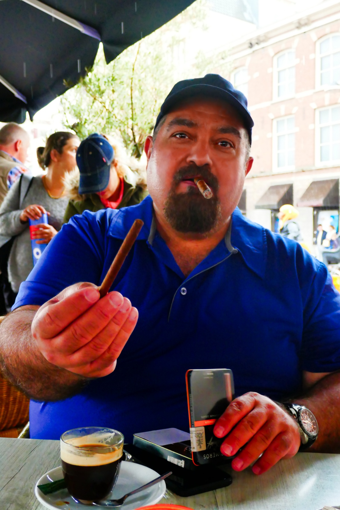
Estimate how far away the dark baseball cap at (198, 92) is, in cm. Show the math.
Edges: (160, 108), (253, 123)
Physical span ~ 14.9 cm
Span in pixels = sqrt((253 - 160)**2 + (123 - 108)**2) = 94 px
Focal length ~ 550 px
Depth = focal length * physical span / span in pixels = 550 * 14.9 / 94 = 87.2 cm
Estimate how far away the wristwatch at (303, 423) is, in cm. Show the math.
Edges: (289, 402), (305, 449)
Physical span ~ 6.3 cm
Span in pixels = sqrt((305 - 289)**2 + (449 - 402)**2) = 50 px
Depth = focal length * physical span / span in pixels = 550 * 6.3 / 50 = 69.3 cm
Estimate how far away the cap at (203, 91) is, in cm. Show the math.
Edges: (155, 122), (253, 122)
Physical span ~ 15.5 cm
Span in pixels = 253 - 155 = 98 px
Depth = focal length * physical span / span in pixels = 550 * 15.5 / 98 = 87.0 cm
